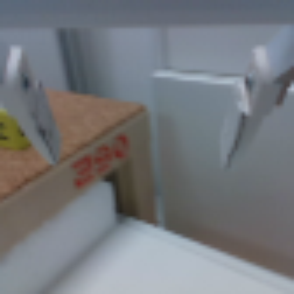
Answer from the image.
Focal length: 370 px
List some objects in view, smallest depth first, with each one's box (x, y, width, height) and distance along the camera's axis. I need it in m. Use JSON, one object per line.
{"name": "white foam block", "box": [0, 182, 116, 112], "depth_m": 0.307}
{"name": "yellow object", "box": [0, 108, 32, 42], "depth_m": 0.316}
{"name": "wooden stool", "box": [0, 91, 154, 165], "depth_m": 0.348}
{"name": "white panel", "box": [49, 220, 245, 74], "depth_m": 0.355}
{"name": "white panel", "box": [168, 24, 112, 50], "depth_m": 0.416}
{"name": "white panel", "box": [154, 74, 140, 199], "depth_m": 0.447}
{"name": "white panel", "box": [80, 28, 81, 88], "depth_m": 0.966}
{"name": "white panel", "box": [0, 28, 66, 63], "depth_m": 1.029}

